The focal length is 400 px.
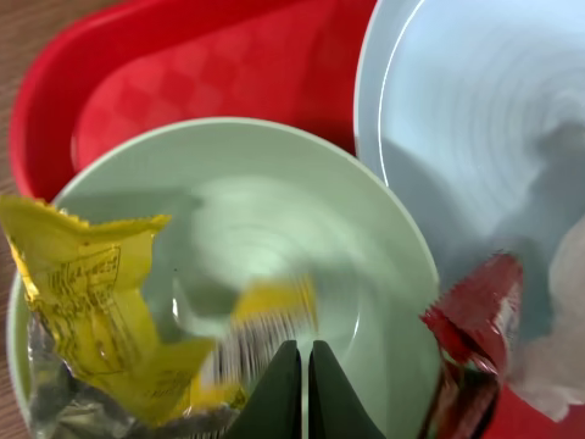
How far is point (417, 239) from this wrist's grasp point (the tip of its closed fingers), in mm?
45

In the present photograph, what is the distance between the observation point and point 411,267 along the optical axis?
0.379 feet

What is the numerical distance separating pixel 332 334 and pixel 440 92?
0.10 metres

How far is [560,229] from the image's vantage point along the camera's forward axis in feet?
0.50

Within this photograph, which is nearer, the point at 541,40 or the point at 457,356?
the point at 457,356

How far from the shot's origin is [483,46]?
0.15 meters

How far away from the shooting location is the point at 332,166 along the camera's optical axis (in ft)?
0.38

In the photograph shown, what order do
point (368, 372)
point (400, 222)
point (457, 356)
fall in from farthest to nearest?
point (368, 372), point (400, 222), point (457, 356)

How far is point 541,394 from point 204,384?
0.09m

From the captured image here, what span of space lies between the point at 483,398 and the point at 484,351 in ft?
0.04

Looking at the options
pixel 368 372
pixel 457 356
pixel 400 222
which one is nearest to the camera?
pixel 457 356

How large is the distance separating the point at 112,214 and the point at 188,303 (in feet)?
0.16

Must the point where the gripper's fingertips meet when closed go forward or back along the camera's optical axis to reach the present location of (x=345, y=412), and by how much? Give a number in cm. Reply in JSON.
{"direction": "back", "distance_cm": 3.4}

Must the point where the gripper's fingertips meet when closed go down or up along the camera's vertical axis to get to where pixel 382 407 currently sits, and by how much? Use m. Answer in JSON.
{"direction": "down", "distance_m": 0.027}

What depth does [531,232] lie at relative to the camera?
152 mm

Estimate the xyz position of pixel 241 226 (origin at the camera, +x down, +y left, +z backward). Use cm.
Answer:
(0.2, 1.8, -14.6)

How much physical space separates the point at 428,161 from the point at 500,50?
52mm

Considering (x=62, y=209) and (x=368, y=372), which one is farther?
(x=368, y=372)

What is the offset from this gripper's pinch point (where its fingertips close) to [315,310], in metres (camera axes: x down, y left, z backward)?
(-0.001, -0.005, -0.048)

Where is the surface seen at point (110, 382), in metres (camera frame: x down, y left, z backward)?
(0.046, 0.051, -0.112)

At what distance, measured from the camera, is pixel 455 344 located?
8.9 cm

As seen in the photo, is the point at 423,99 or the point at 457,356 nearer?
the point at 457,356

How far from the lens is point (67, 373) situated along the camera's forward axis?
0.11 m

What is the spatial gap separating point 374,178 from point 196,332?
91 millimetres

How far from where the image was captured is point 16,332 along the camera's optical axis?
4.22 inches

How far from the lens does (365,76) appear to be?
138 millimetres

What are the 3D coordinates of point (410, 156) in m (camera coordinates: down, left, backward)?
(-0.024, -0.045, -0.149)
